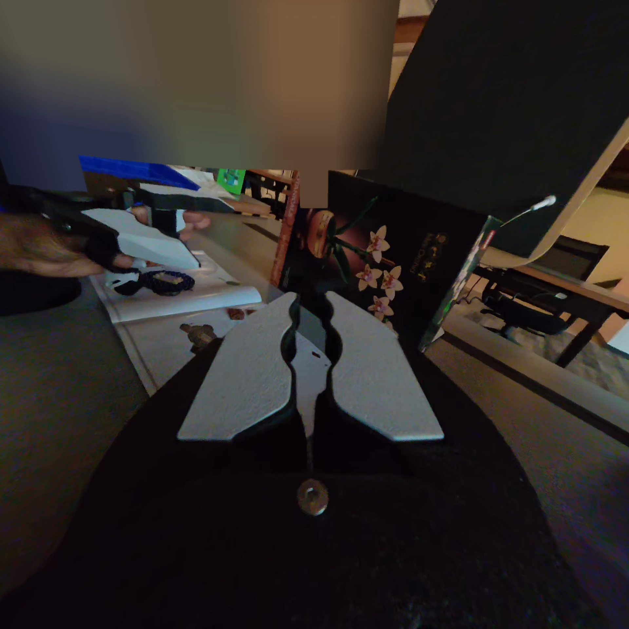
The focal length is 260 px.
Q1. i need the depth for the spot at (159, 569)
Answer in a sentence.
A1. The z-distance from the camera to the spot at (159, 569) is 4.1 cm.

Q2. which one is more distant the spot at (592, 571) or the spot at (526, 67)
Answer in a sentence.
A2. In this photo, of the spot at (592, 571) and the spot at (526, 67), the more distant one is the spot at (526, 67).

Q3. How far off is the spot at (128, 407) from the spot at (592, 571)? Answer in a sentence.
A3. As the crow flies, the spot at (592, 571) to the spot at (128, 407) is 33.8 cm.

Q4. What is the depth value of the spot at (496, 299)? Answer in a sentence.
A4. The photo places the spot at (496, 299) at a depth of 189.1 cm.

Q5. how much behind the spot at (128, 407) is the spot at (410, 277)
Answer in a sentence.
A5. The additional distance from the camera to the spot at (410, 277), beyond the spot at (128, 407), is 10.0 cm.

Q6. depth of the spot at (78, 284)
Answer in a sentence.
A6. From where the picture was taken, the spot at (78, 284) is about 28.4 cm away.

